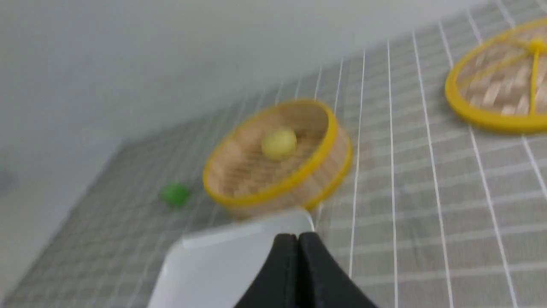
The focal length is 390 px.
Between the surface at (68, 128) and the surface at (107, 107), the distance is 6.0 in.
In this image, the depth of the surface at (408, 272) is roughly 14.3 in.
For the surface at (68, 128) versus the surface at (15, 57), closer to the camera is the surface at (15, 57).
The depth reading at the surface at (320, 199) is 19.0 in.
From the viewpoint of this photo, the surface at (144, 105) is 36.7 in away.
